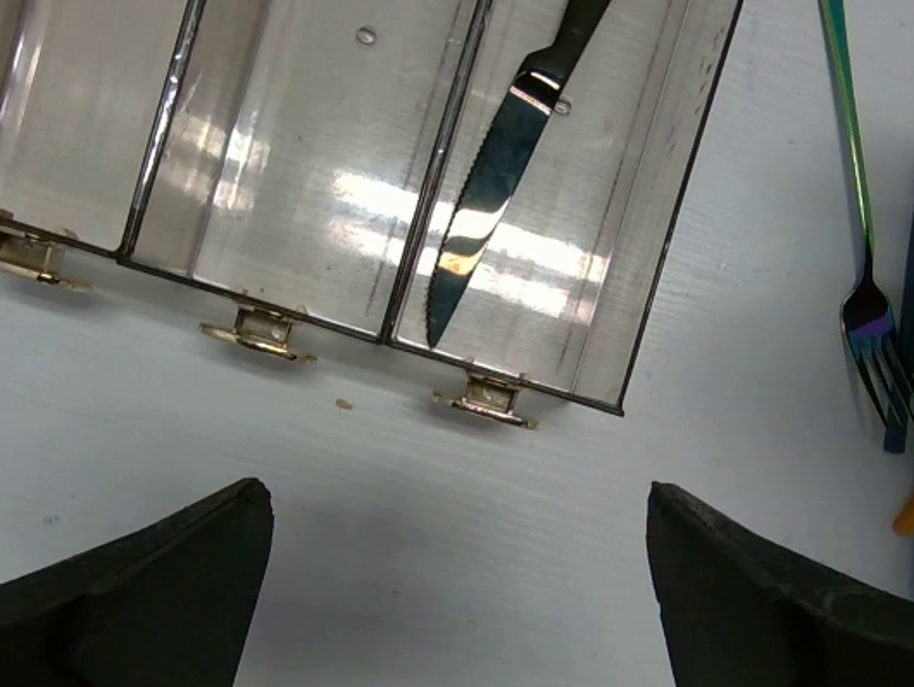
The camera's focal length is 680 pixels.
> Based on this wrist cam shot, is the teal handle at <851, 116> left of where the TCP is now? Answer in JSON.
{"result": false}
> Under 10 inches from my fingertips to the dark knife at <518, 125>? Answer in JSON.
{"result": true}
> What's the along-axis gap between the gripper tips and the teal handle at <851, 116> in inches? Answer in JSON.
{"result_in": 7.7}
